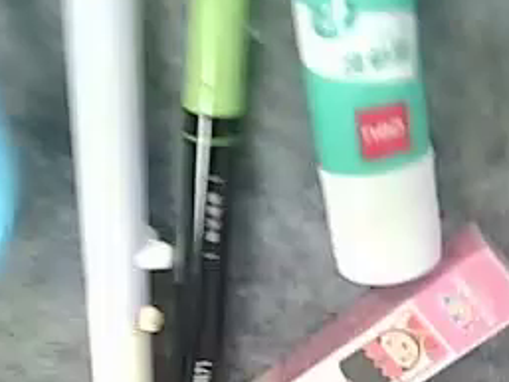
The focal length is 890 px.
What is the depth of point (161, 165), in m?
0.170
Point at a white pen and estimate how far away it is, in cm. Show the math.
Location: (109, 147)
Edge pixels: (73, 153), (147, 147)
Size in the image = √((147 − 73)² + (153 − 147)²) = 74 px
True size ≈ 1.3 cm
Distance = focal length × true size ÷ size in the image = 890 × 1.3 ÷ 74 = 15.6 cm
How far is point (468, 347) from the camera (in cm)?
16.9
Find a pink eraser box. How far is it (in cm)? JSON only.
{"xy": [389, 347], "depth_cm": 17.0}
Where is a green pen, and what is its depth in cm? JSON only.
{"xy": [197, 286], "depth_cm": 17.1}
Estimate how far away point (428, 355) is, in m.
0.170
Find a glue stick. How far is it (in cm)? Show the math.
Location: (357, 48)
Edge pixels: (301, 60), (419, 49)
Size in the image = √((419 − 301)² + (60 − 49)²) = 119 px
True size ≈ 1.9 cm
Distance = focal length × true size ÷ size in the image = 890 × 1.9 ÷ 119 = 14.2 cm
